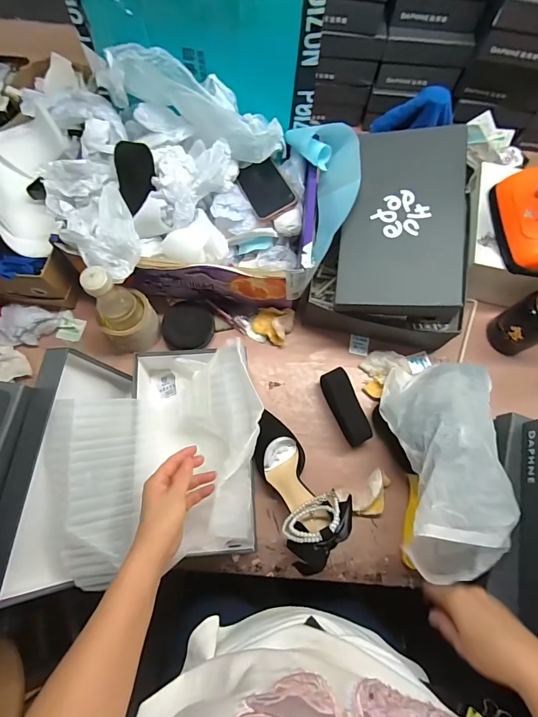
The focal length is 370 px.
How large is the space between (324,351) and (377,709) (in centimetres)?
50.9

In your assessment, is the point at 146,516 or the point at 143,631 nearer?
the point at 143,631

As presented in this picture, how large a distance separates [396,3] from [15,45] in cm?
94.5

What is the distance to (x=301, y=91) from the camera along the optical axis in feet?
1.96

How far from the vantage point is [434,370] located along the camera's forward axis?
628 millimetres

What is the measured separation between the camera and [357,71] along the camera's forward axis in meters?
0.74

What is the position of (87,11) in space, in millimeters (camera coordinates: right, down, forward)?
(-258, -493, 532)

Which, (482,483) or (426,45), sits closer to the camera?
(482,483)

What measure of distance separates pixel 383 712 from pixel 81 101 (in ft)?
2.91

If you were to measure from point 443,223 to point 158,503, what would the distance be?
549 mm

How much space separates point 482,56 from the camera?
25.81 inches

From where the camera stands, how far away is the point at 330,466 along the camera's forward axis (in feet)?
2.07

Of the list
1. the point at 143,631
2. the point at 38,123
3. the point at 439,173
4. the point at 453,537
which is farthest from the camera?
the point at 38,123

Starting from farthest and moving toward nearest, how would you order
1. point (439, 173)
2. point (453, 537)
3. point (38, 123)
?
point (38, 123)
point (439, 173)
point (453, 537)

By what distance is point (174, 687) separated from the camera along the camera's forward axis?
0.36 meters

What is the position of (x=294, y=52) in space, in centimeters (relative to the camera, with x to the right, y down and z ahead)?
(3.6, -43.8, 53.6)

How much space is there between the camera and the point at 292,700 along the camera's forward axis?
258mm

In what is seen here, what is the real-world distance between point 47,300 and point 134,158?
0.973 ft

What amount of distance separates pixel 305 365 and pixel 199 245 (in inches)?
10.89

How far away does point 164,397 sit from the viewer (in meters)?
0.65

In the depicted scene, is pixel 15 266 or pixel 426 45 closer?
pixel 15 266

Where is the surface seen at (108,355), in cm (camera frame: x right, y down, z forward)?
(-28.8, -0.5, 67.3)

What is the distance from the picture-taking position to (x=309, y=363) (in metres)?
0.69
